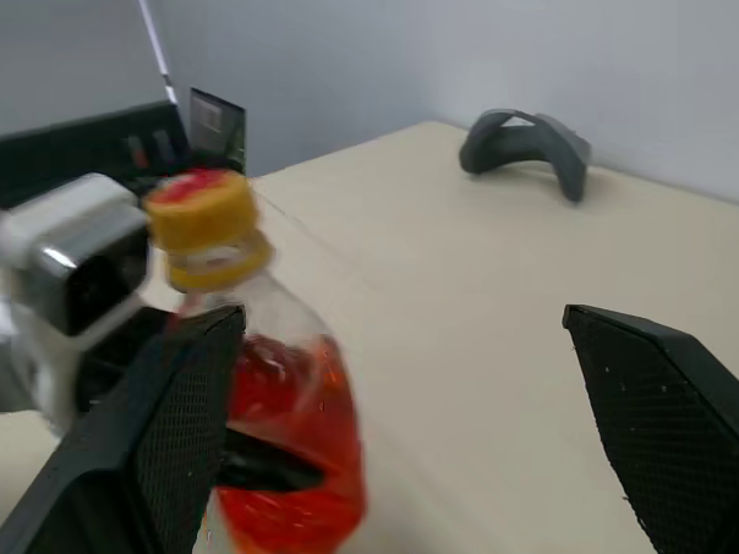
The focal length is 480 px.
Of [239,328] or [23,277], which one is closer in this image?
[239,328]

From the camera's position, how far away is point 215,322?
8.8cm

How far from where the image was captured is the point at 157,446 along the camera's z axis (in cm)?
6.2

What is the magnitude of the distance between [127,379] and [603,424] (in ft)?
0.269

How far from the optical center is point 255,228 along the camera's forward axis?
0.457 feet

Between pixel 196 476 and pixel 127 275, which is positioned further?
pixel 127 275

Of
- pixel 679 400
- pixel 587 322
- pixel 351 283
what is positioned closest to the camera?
pixel 679 400

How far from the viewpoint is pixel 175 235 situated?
12.9 cm

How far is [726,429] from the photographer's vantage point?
0.061 m

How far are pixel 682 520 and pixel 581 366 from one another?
34 mm

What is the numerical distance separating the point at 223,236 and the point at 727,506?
11.7 centimetres

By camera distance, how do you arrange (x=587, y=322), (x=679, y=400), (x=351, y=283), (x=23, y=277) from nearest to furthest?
(x=679, y=400) → (x=587, y=322) → (x=23, y=277) → (x=351, y=283)

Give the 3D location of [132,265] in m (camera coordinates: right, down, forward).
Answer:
(-0.090, -0.004, 0.182)

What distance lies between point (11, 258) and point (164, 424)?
5.43 inches

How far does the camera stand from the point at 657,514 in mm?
74

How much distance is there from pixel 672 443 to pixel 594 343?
2.5 cm

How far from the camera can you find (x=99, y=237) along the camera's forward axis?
166 mm

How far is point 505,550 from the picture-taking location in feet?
0.890

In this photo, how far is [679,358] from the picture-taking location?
0.234 feet

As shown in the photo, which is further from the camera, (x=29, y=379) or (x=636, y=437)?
(x=29, y=379)

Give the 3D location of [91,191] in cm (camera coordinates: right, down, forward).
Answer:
(-10.2, -3.1, 17.5)

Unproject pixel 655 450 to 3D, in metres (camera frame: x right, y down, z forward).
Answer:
(0.044, 0.027, 0.075)

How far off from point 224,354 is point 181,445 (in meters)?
0.024
